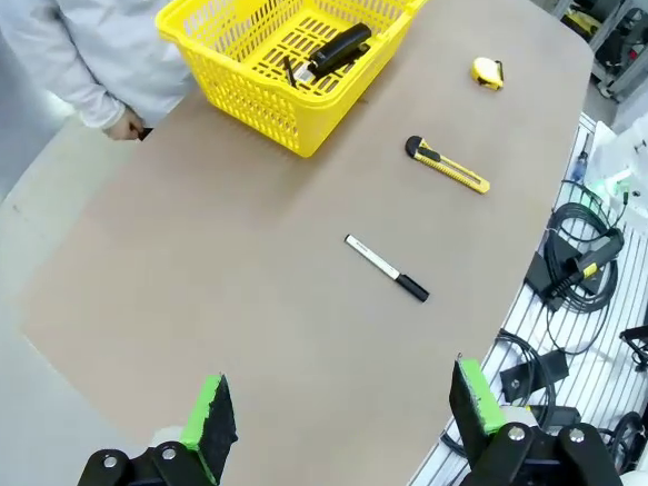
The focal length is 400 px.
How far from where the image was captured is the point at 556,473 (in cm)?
8.0

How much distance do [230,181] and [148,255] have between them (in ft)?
0.509

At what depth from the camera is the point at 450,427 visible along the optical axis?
0.608m

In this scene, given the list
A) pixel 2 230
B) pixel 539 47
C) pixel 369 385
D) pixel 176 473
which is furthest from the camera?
pixel 2 230

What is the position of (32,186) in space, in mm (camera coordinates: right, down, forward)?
(-1265, -258, 1423)

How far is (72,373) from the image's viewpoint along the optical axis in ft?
1.502

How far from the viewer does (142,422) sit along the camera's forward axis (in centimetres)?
45.0

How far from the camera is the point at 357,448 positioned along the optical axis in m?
0.466

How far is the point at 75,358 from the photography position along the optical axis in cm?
46.4

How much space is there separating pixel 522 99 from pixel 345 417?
0.627m

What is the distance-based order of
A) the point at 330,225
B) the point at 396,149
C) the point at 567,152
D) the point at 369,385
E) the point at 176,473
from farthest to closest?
the point at 567,152 > the point at 396,149 > the point at 330,225 > the point at 369,385 > the point at 176,473

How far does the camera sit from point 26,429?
1.111m

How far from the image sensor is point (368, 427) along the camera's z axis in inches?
18.72

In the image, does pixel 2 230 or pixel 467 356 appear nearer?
pixel 467 356

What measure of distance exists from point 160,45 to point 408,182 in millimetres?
492

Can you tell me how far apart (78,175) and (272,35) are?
1.246 metres

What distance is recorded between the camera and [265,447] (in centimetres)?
45.6

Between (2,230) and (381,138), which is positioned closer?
(381,138)

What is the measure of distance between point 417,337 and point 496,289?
141mm

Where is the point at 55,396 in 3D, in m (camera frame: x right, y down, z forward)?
(-0.983, 0.558, 1.167)

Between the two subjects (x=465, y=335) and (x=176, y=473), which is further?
(x=465, y=335)

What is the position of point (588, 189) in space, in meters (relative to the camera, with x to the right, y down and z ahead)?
(0.606, -0.126, 0.780)

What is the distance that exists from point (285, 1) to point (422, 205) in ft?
1.356
